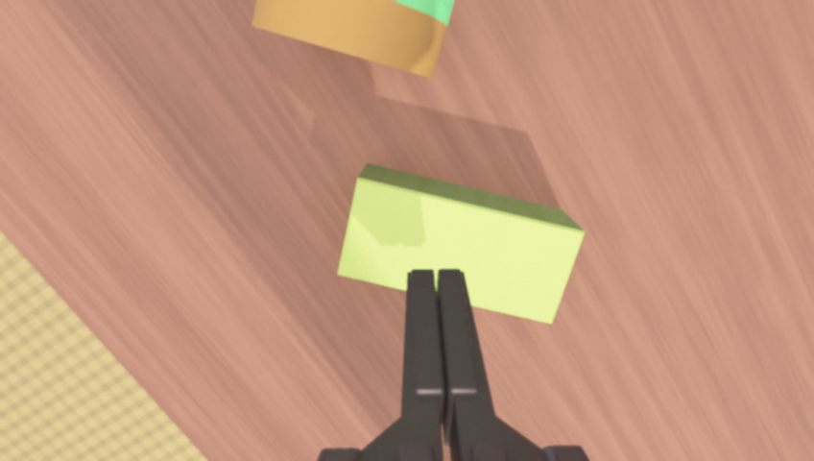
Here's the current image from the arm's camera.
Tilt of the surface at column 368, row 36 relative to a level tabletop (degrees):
17°
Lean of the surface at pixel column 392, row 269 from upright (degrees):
90°
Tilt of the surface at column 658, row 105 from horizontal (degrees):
0°
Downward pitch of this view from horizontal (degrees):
73°
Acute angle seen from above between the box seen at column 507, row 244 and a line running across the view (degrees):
13°
